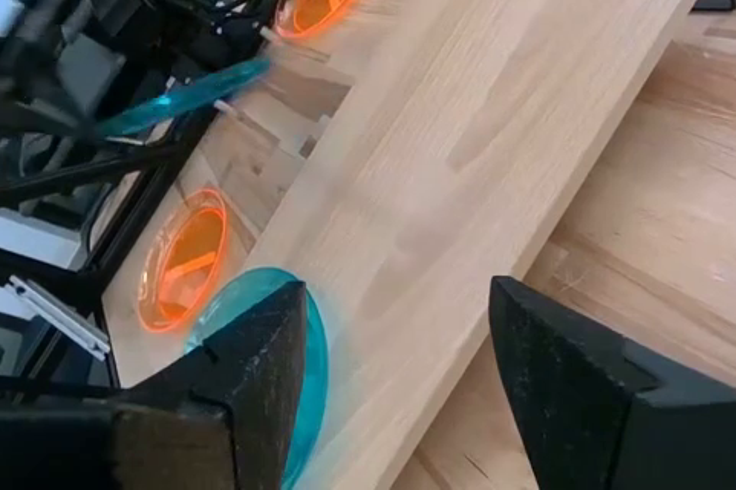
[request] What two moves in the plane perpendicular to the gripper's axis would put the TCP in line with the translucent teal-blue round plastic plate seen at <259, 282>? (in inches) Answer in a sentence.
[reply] The alignment correction needed for the translucent teal-blue round plastic plate seen at <259, 282> in gripper coordinates is 3.0in to the left and 4.4in down.
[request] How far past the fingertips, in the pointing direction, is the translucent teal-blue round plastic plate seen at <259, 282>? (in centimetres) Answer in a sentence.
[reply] The remaining forward travel before the fingers are even with the translucent teal-blue round plastic plate seen at <259, 282> is 21.5cm.
